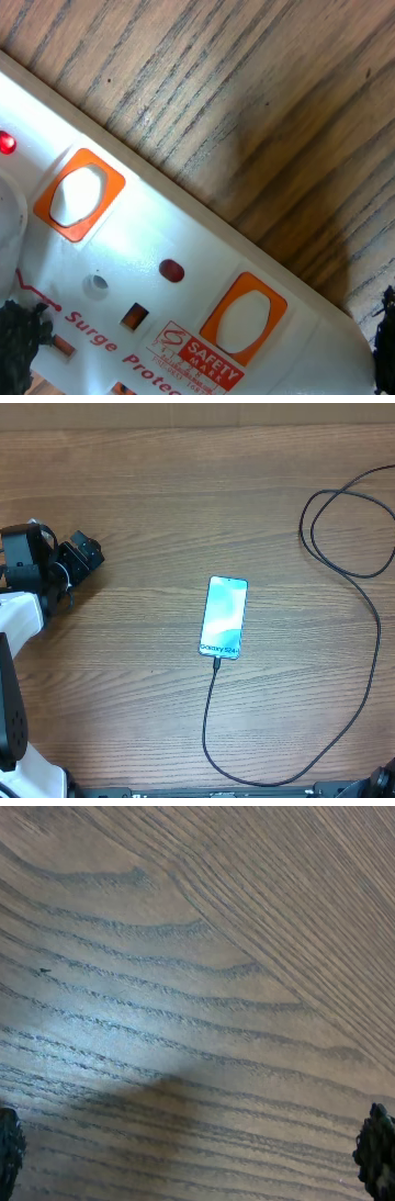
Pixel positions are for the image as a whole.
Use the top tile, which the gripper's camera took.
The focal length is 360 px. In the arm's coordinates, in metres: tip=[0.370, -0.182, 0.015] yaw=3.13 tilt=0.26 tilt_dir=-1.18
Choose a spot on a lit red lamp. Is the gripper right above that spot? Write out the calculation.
Lit red lamp: at (2, 142)
Where the gripper would land: (208, 326)
Offset right in the picture ≈ -0.055 m
Offset up in the picture ≈ 0.047 m
Picture right, in the arm's axes = (cos(yaw), sin(yaw)) = (cos(3.13), sin(3.13)) = (-1.000, 0.012)
Picture up, in the arm's axes = (-sin(yaw), cos(yaw)) = (-0.012, -1.000)
Move = offset right × picture right + offset up × picture up = -0.055 × (-1.000, 0.012) + 0.047 × (-0.012, -1.000) = (0.054, -0.048) m
Target = tip + move = (0.370, -0.182) + (0.054, -0.048) = (0.424, -0.230) m
Length of the move = √(0.054² + (-0.048)²) = 0.072 m
Lined up (within 0.02 m)? 0.072 ≥ 0.02, so no
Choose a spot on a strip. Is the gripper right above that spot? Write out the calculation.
Strip: at (135, 264)
Where the gripper would land: (208, 326)
Offset right in the picture ≈ -0.019 m
Offset up in the picture ≈ 0.016 m
Picture right, in the arm's axes = (cos(yaw), sin(yaw)) = (cos(3.13), sin(3.13)) = (-1.000, 0.012)
Picture up, in the arm's axes = (-sin(yaw), cos(yaw)) = (-0.012, -1.000)
Move = offset right × picture right + offset up × picture up = -0.019 × (-1.000, 0.012) + 0.016 × (-0.012, -1.000) = (0.019, -0.016) m
Target = tip + move = (0.370, -0.182) + (0.019, -0.016) = (0.389, -0.198) m
Length of the move = √(0.019² + (-0.016)²) = 0.025 m
Lined up (within 0.02 m)? 0.025 ≥ 0.02, so no
